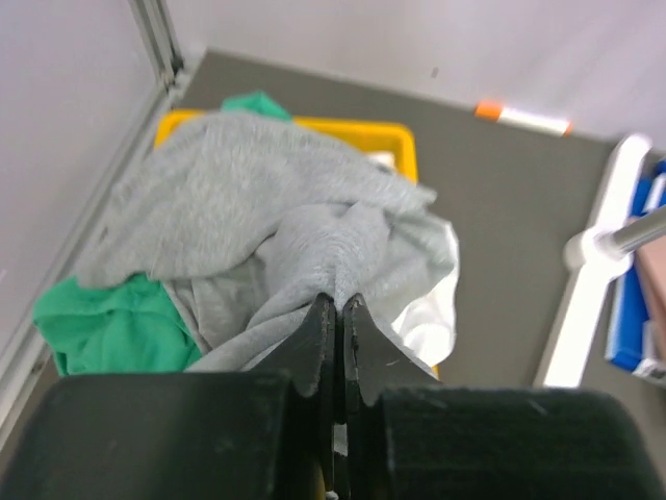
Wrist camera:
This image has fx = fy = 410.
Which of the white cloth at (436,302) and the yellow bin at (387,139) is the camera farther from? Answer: The yellow bin.
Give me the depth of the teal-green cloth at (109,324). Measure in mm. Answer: 245 mm.
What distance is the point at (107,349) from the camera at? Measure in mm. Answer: 244 mm.
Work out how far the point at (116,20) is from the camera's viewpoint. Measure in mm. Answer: 432 mm.
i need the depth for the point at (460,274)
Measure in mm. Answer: 419 mm.
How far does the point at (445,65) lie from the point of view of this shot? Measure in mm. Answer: 482 mm.
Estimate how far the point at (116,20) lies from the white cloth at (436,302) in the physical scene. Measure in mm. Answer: 442 mm.
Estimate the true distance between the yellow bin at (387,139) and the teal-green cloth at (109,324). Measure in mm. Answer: 298 mm.
